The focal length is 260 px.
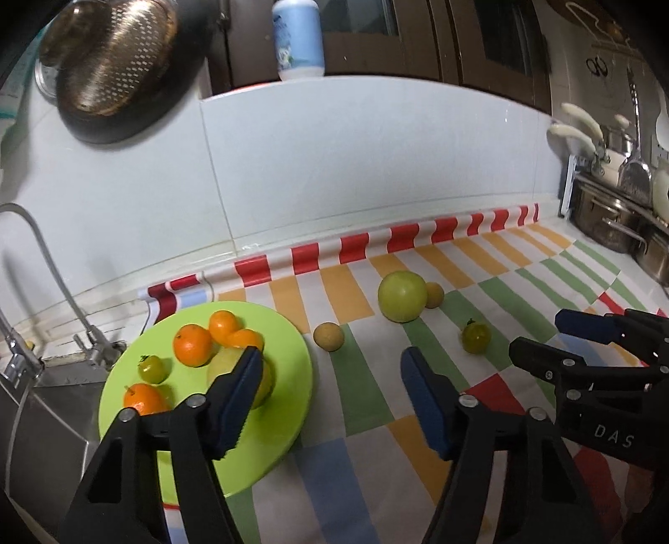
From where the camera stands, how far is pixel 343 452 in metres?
0.148

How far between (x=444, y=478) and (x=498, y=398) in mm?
79

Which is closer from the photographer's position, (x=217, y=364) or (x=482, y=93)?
(x=217, y=364)

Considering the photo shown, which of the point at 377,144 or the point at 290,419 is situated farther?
the point at 377,144

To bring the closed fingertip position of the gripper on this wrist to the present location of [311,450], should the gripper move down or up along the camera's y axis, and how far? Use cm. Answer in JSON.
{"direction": "down", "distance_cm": 8.0}

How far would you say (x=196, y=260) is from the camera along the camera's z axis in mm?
309

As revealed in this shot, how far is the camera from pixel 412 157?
308 mm

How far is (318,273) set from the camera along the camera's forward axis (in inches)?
13.00

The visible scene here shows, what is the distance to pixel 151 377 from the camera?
184 mm

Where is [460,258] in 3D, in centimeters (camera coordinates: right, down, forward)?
(17.8, -3.6, 32.2)

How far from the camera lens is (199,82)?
0.193 m

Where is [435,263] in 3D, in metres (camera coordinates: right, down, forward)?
(0.137, -0.027, 0.321)

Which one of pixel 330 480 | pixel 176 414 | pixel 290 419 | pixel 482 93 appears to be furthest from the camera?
pixel 482 93

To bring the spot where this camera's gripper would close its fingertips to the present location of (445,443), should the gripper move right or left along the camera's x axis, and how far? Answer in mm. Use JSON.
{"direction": "right", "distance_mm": 34}

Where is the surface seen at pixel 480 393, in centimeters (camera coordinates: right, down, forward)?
(11.8, 8.7, 16.6)

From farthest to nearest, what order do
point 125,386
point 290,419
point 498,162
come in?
point 498,162 > point 125,386 > point 290,419

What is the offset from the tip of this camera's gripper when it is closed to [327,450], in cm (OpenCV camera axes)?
(-0.3, 7.9, 1.9)

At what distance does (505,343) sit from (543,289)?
0.424 ft

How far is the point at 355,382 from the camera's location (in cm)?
19.6

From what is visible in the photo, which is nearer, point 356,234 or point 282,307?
point 282,307

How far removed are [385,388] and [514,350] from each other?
4.09 inches

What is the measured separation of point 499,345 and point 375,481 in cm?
16.4

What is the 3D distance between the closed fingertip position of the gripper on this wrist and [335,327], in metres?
0.093

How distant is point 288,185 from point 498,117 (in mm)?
365

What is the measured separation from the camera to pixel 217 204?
0.919 feet

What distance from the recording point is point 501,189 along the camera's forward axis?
371mm

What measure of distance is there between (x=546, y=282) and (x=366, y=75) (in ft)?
1.275
